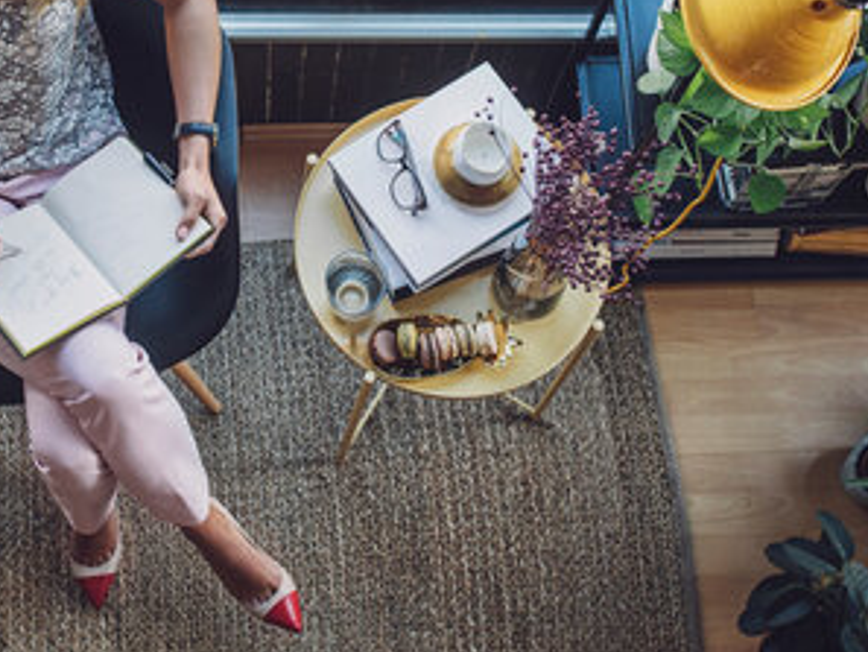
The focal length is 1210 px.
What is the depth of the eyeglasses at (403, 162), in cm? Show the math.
Opposite edges: (386, 124), (415, 216)
True size ≈ 13.9 cm
Apparent size = √((415 − 386)² + (216 − 124)²) = 96 px
Distance from the camera = focal length × true size ÷ apparent size = 1210 × 13.9 ÷ 96 = 175.2 cm
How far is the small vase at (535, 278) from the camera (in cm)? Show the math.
Opposite edges: (500, 259), (554, 308)
True size ≈ 10.5 cm
Apparent size = √((554 − 500)² + (308 − 259)²) = 73 px
Distance from the camera = focal length × true size ÷ apparent size = 1210 × 10.5 ÷ 73 = 174.0 cm
